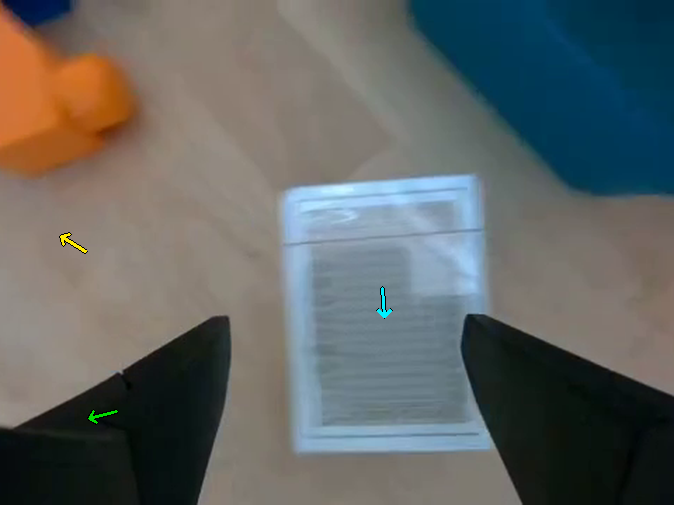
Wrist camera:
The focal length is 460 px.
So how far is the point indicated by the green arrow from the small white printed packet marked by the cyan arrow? approx. 12.5 cm
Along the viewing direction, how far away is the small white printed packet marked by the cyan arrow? approx. 17.1 cm
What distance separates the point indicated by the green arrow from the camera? approx. 5.6 cm
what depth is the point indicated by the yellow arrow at approx. 17.9 cm
